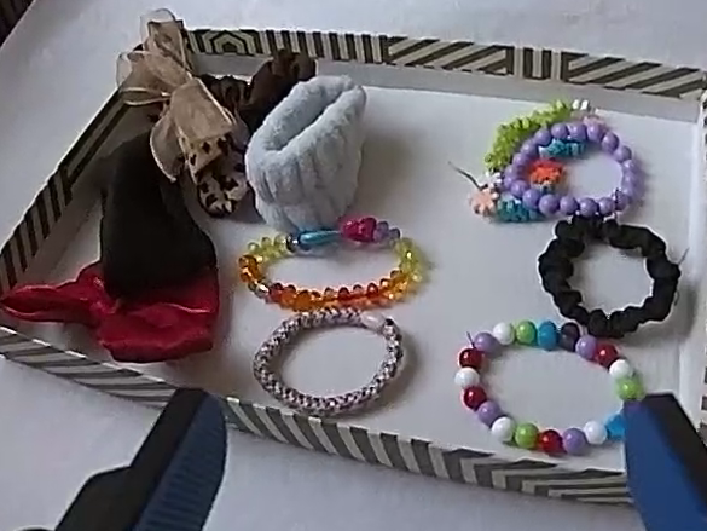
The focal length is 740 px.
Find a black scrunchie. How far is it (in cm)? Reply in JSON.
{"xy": [569, 237], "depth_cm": 33.3}
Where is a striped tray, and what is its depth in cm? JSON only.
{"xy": [502, 74], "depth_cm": 40.3}
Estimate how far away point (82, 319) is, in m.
0.312
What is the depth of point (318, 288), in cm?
33.8
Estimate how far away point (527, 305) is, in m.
0.322
